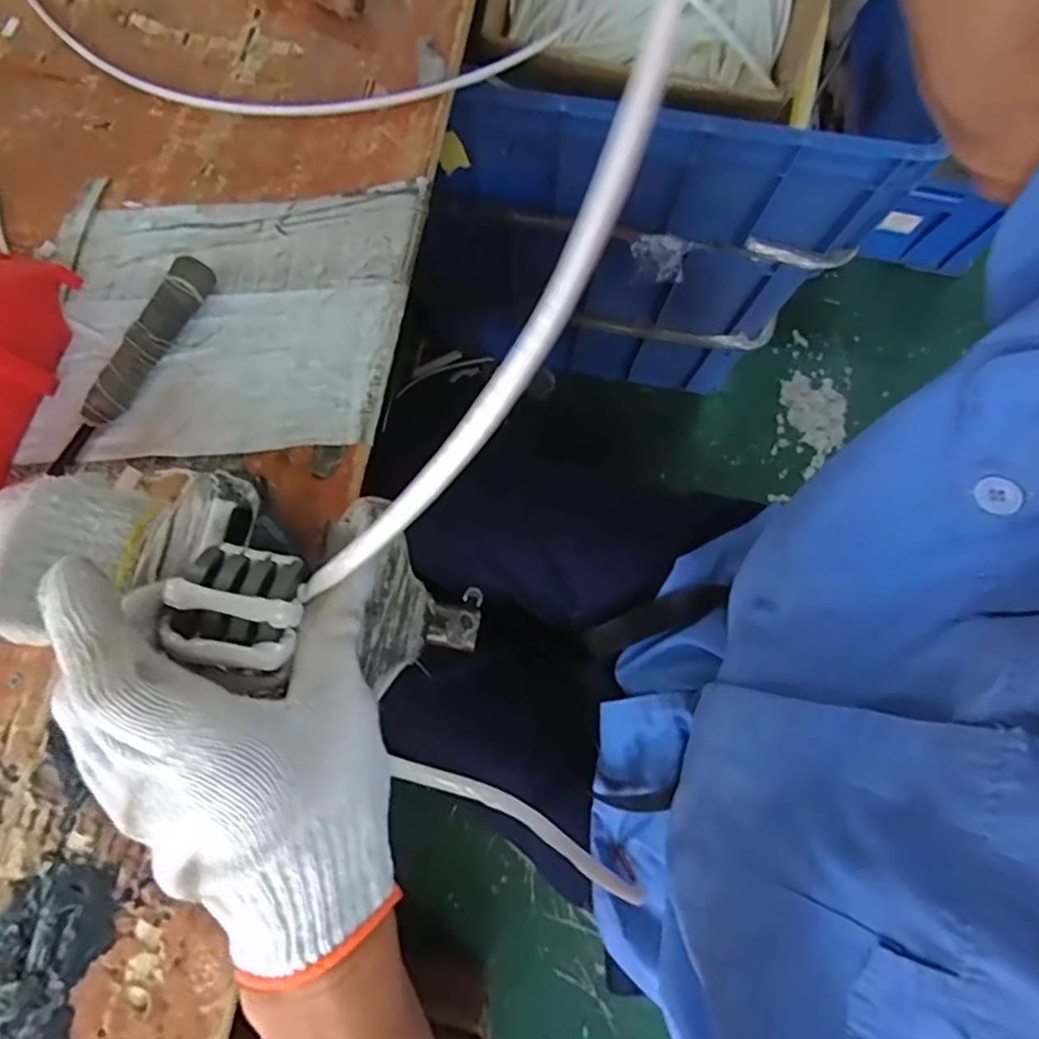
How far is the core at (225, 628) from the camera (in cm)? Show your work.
Edge pixels: (257, 549), (232, 691)
Actual size ≈ 5.8 cm
Apparent size = √((257 − 232)² + (691 − 549)²) = 144 px
Focal length ≈ 640 px
Depth = focal length × actual size / apparent size = 640 × 5.8 / 144 = 25.8 cm
